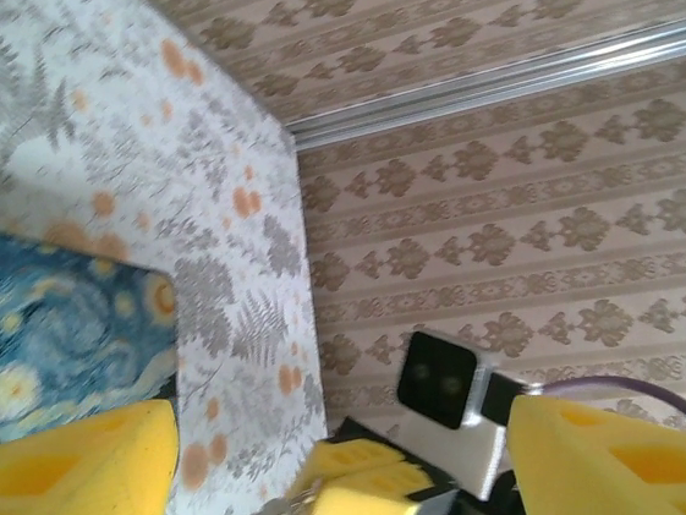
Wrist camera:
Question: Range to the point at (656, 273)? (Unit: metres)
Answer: That's 0.686 metres.

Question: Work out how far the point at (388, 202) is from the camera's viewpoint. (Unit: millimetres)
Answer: Depth: 816 millimetres.

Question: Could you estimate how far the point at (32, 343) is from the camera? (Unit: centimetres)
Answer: Roughly 21.0 centimetres from the viewpoint.

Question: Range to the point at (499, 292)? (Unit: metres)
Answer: Roughly 0.745 metres from the viewpoint.

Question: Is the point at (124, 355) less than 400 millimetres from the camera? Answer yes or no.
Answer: Yes.

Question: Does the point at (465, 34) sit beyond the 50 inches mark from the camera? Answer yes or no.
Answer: No.

